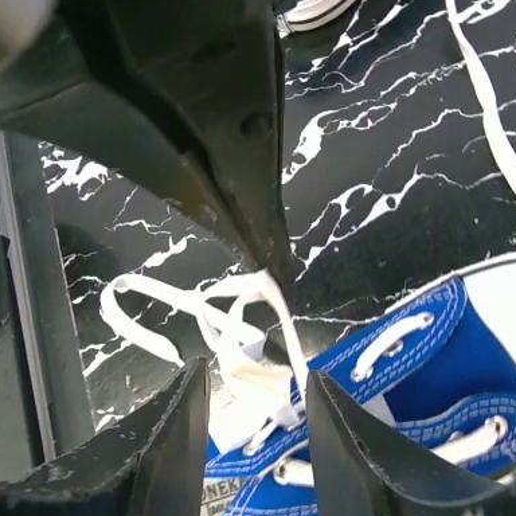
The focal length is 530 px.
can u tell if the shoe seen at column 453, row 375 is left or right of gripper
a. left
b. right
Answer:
b. right
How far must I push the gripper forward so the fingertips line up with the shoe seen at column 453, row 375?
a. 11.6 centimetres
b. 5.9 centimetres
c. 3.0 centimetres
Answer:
c. 3.0 centimetres
